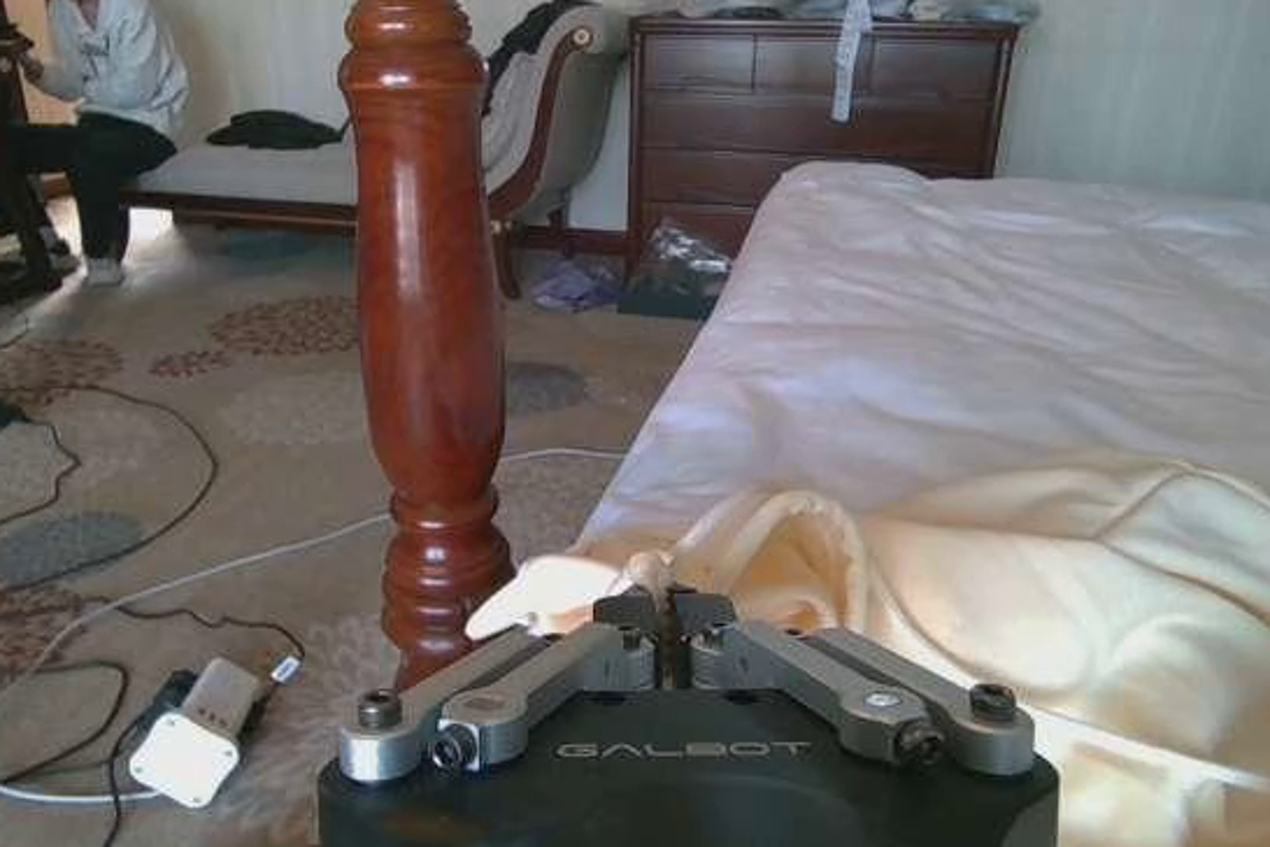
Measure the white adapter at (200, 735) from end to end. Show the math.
Physical span ≈ 16.8 cm
Endpoints: (162, 792), (245, 671)
Apparent span = √((245 − 162)² + (792 − 671)²) = 147 px
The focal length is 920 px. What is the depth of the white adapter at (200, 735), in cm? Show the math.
Distance = focal length × physical span ÷ apparent span = 920 × 16.8 ÷ 147 = 105.1 cm
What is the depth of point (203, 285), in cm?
312.0
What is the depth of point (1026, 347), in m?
0.698
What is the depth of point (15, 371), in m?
2.343
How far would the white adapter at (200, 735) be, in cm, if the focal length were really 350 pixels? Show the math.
Distance = focal length × physical span ÷ apparent span = 350 × 16.8 ÷ 147 = 40.0 cm
